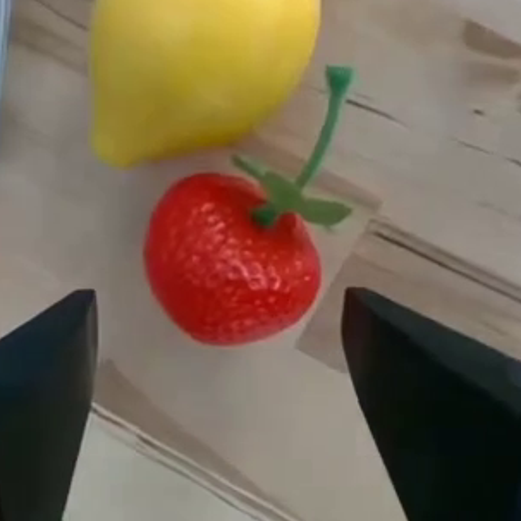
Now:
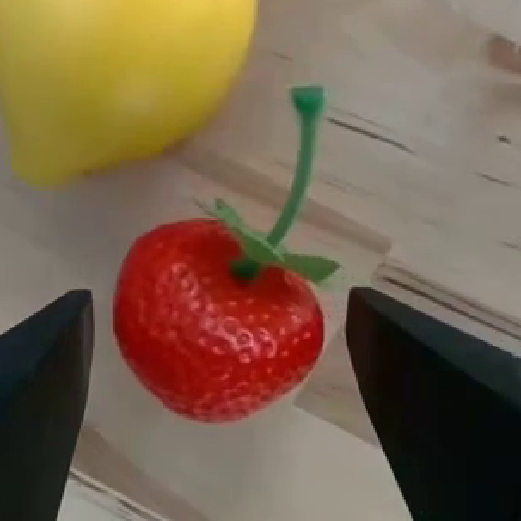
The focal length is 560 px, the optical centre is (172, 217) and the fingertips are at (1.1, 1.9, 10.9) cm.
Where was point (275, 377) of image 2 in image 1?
[276, 307]
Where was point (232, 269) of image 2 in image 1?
[253, 215]
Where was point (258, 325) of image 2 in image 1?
[268, 262]
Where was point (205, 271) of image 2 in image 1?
[230, 213]
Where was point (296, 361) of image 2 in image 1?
[295, 298]
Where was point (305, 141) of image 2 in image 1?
[331, 109]
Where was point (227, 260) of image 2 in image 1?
[250, 208]
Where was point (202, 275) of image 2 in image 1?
[226, 215]
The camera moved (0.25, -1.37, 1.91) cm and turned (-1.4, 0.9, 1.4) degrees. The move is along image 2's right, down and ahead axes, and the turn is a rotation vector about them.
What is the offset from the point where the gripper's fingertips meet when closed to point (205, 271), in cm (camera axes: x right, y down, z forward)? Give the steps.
In image 1: (230, 213)
Lens distortion: small
Corrected for the turn = (230, 213) rotated by (1.4, -0.9, -1.4) degrees = (221, 198)
Shift in y = 198 - 271 = -73 px
Pixels from centre = 198 - 217 = -19 px
Depth = (focal length · move down - pixels from centre · move ahead) / shift = (560 · (-1.37) - (-19) · 1.91) / (-73) = (-767.2 - (-36.29)) / (-73) = -730.91 / (-73) = 10.0 cm
Right of the camera = (x - centre x) · depth / focal length = (205 - 172) · 10.0 / 560 = 0.6 cm
Down from the camera = (y - centre y) · depth / focal length = (271 - 217) · 10.0 / 560 = 1.0 cm
Offset = (right, down, depth) - fingertips = (0.6, 1.0, 10.0) - (1.1, 1.9, 10.9) = (-0.5, -0.9, -0.9) cm
Between the fingers? maybe
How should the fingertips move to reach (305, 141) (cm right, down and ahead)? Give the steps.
In image 1: (331, 109)
Lens distortion: small
Corrected for the turn = (331, 109) rotated by (1.4, -0.9, -1.4) degrees = (319, 91)
Shift in y = 91 - 141 = -50 px
Pixels from centre = 91 - 217 = -126 px
Depth = (focal length · move down - pixels from centre · move ahead) / shift = (560 · (-1.37) - (-126) · 1.91) / (-50) = (-767.2 - (-240.66)) / (-50) = -526.54 / (-50) = 10.5 cm
Right of the camera = (x - centre x) · depth / focal length = (305 - 172) · 10.5 / 560 = 2.5 cm
Down from the camera = (y - centre y) · depth / focal length = (141 - 217) · 10.5 / 560 = -1.4 cm
Offset = (right, down, depth) - fingertips = (2.5, -1.4, 10.5) - (1.1, 1.9, 10.9) = (1.4, -3.3, -0.4) cm
Between the fingers? no
